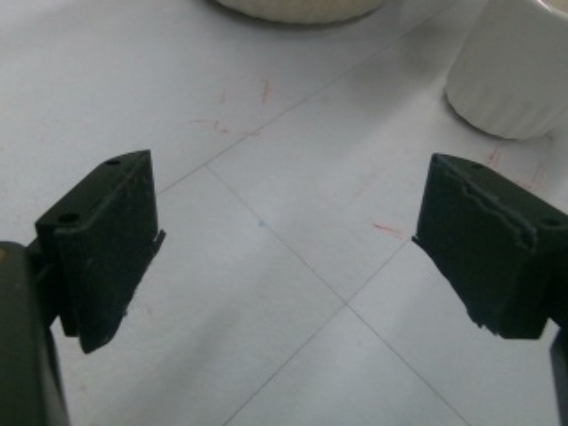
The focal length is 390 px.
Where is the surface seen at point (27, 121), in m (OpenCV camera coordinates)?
(-0.130, -0.046, 0.187)

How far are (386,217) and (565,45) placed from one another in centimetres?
9.9

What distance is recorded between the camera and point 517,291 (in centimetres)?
7.8

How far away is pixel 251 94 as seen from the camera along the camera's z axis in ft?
0.701

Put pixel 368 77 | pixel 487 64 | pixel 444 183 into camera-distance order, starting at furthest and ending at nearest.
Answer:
pixel 368 77, pixel 487 64, pixel 444 183

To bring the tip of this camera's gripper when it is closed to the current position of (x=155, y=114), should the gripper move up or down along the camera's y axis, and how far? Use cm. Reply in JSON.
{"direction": "up", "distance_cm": 4.7}

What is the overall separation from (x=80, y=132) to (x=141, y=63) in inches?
2.30

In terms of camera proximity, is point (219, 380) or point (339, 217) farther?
point (339, 217)

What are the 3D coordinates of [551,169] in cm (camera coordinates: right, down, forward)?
(13.9, -2.3, 20.8)

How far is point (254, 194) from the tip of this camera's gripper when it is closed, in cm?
7.4

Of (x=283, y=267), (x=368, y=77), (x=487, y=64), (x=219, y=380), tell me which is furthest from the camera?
(x=368, y=77)

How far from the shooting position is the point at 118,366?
135 mm

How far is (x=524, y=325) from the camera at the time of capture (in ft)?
0.264

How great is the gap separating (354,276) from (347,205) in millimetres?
36

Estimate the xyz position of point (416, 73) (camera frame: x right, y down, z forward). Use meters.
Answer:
(0.080, -0.084, 0.237)

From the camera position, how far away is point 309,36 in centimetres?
24.6

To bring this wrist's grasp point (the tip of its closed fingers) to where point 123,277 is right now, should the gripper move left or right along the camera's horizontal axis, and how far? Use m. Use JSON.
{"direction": "left", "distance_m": 0.037}

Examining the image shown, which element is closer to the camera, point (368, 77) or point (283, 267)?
point (283, 267)

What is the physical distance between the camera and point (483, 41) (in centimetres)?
18.4

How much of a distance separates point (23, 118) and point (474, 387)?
0.237 m

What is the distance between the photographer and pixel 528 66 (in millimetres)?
174

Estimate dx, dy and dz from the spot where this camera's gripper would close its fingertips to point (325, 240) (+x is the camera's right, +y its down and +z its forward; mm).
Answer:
(20, 17, 64)

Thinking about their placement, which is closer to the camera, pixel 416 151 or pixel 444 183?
pixel 444 183

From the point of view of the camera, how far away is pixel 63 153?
18.0cm

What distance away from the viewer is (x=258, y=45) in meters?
0.236

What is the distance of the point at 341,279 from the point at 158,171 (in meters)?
0.098

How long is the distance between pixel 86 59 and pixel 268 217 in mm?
145
